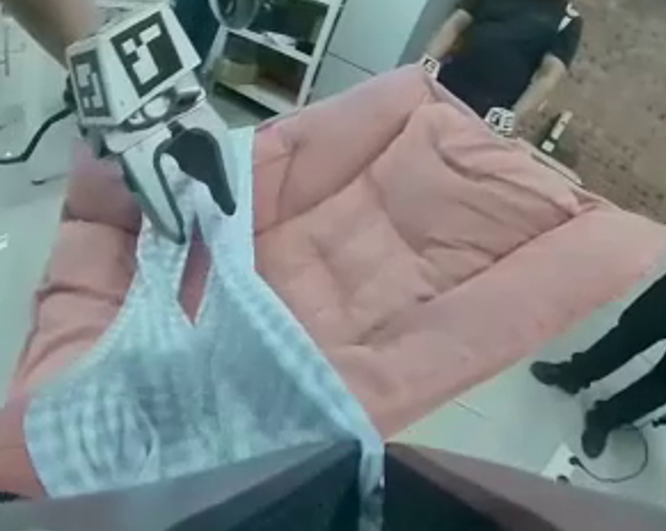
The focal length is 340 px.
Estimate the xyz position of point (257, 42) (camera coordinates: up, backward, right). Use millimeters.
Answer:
(1843, -2589, -661)

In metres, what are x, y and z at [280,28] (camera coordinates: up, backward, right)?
(1.894, -2.477, -0.461)

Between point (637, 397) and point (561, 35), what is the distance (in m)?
1.568

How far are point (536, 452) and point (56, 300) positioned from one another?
4.859 ft

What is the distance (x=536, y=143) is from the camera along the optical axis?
2.168m

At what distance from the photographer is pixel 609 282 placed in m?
0.255

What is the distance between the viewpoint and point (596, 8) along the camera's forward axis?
162.2cm

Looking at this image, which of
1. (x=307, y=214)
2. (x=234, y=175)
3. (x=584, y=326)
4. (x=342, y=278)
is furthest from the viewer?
(x=584, y=326)

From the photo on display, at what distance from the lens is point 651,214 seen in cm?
190.4

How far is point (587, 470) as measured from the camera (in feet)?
3.380

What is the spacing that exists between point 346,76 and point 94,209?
2068 mm

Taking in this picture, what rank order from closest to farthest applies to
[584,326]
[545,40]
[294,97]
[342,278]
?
[342,278]
[545,40]
[584,326]
[294,97]

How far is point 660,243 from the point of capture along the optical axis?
0.864ft

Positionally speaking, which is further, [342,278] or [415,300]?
[342,278]

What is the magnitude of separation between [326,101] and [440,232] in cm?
35.8

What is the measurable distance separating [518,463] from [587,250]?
109.7 centimetres

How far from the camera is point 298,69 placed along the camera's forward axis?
2647 mm

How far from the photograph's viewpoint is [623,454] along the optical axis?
44.49 inches

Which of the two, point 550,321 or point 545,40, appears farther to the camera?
point 545,40

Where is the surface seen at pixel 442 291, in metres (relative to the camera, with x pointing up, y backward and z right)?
(-0.035, -0.441, 0.146)

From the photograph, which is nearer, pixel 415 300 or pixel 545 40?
pixel 415 300

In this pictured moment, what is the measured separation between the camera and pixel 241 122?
2518 mm

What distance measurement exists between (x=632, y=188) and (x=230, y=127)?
2971 millimetres
